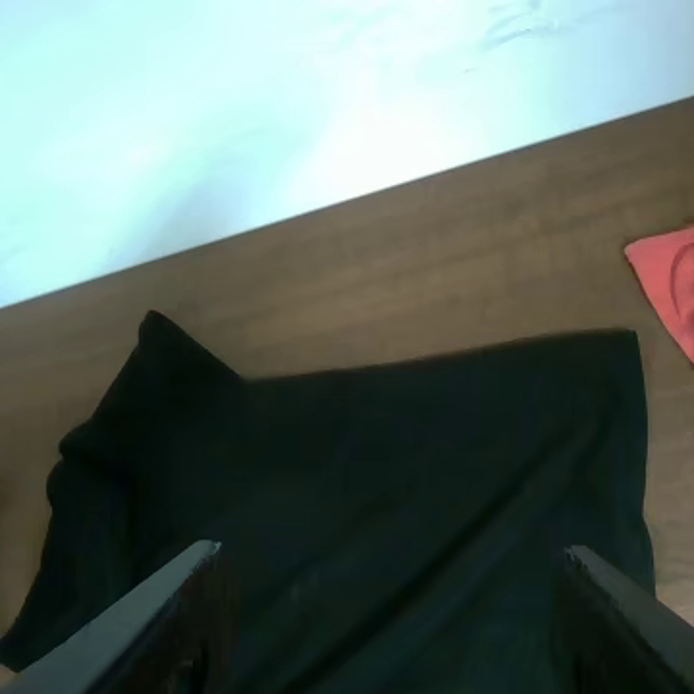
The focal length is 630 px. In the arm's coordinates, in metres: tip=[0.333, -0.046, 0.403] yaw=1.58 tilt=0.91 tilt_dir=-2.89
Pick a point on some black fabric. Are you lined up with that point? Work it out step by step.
Black fabric: at (396, 484)
Going straight down, the gripper lands at: (553, 630)
Error right in the picture ≈ -0.118 m
Error up in the picture ≈ 0.114 m
Picture right, in the arm's axes = (cos(yaw), sin(yaw)) = (cos(1.58), sin(1.58)) = (-0.009, 1.000)
Picture up, in the arm's axes = (-sin(yaw), cos(yaw)) = (-1.000, -0.009)
Move = error right × picture right + error up × picture up = -0.118 × (-0.009, 1.000) + 0.114 × (-1.000, -0.009) = (-0.113, -0.119) m
New position = tip + move = (0.333, -0.046) + (-0.113, -0.119) = (0.220, -0.165) m
Length of the move = √((-0.113)² + (-0.119)²) = 0.164 m
Lined up (within 0.02 m)? 0.164 ≥ 0.02, so no
